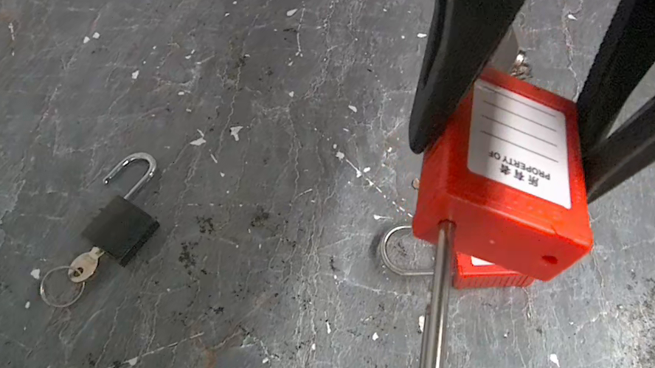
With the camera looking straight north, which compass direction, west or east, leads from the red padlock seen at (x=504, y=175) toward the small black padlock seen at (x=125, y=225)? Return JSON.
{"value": "west"}
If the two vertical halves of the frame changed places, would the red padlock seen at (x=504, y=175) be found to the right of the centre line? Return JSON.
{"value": "no"}
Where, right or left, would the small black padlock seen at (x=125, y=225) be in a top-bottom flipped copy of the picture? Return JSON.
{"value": "left"}
